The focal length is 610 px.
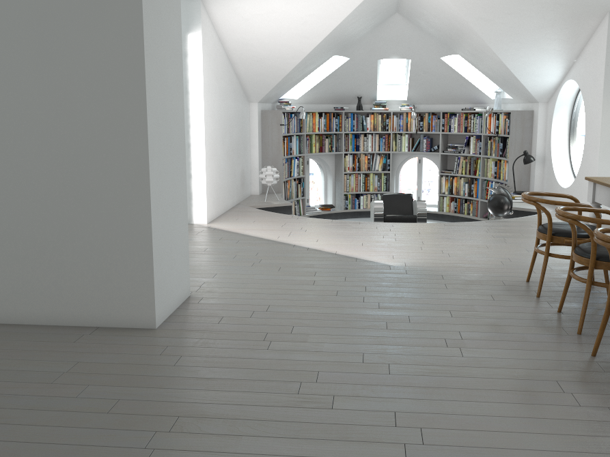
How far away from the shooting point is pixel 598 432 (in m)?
2.54

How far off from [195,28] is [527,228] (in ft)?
14.6

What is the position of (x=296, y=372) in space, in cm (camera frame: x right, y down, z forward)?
(-4, 74, 315)

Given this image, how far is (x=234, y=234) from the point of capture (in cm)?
664

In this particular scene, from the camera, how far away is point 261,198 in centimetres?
946

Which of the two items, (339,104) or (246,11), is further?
(339,104)

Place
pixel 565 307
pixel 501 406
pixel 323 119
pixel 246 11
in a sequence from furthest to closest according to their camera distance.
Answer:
pixel 323 119, pixel 246 11, pixel 565 307, pixel 501 406

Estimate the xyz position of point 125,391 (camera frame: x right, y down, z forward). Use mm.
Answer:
(-859, 782, 2954)

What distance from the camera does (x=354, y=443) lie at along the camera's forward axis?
97.8 inches

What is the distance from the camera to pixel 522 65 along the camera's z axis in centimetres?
795

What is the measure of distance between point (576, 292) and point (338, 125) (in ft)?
24.1

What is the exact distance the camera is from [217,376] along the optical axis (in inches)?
123

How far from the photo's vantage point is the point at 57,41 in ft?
11.6

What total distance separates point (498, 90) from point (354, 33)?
2903 mm

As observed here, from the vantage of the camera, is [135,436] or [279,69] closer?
[135,436]

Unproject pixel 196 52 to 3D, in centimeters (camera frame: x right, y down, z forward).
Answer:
(-125, -203, 692)

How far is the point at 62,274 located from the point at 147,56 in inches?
56.6

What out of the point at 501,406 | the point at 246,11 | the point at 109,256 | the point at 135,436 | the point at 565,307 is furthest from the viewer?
the point at 246,11

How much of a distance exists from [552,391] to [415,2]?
6.11 meters

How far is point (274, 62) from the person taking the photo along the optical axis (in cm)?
821

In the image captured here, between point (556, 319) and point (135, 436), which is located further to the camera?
point (556, 319)

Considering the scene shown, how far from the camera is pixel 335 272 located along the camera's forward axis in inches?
200

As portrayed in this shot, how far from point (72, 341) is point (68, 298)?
0.34m
